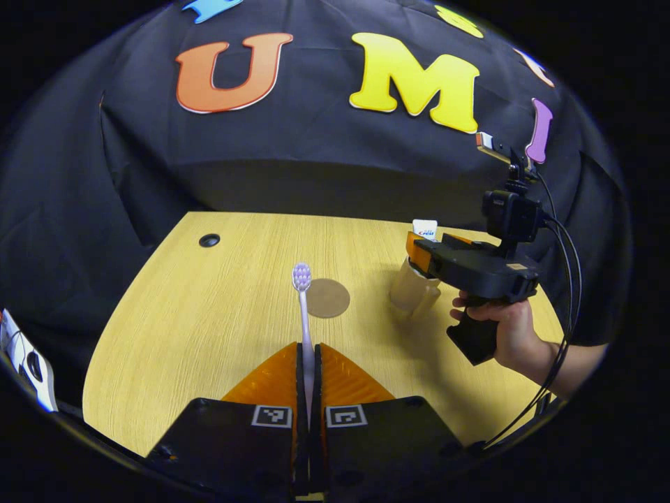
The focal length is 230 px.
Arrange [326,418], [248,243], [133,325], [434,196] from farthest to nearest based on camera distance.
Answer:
1. [434,196]
2. [248,243]
3. [133,325]
4. [326,418]

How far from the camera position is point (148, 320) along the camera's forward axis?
27.0 centimetres

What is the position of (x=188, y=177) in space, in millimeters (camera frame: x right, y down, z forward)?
(-374, -224, 458)

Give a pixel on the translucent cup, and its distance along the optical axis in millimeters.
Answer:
(412, 290), 332 millimeters

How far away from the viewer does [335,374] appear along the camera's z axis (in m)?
0.106

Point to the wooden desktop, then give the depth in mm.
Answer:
(181,329), 278 mm

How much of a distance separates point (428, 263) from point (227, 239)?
0.420m

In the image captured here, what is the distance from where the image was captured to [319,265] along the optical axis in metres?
0.444

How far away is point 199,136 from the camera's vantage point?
0.388 m

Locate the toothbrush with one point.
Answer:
(304, 311)

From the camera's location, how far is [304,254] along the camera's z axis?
46.5 cm

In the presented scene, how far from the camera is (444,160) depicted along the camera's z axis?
49.8cm

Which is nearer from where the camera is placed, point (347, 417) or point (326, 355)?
point (347, 417)

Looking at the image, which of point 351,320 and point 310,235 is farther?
point 310,235

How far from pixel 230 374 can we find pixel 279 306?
152 mm

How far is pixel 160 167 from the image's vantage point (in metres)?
0.417

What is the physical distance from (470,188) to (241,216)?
2.157 feet

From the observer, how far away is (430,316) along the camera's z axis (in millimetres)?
372

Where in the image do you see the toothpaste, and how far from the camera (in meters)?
(424,228), 0.364 meters

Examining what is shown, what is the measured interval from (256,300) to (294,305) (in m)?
0.066

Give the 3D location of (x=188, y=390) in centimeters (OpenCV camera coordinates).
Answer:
(-20.1, 22.4, 20.6)

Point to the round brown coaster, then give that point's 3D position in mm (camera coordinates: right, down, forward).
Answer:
(328,297), at (-11, 92, 381)
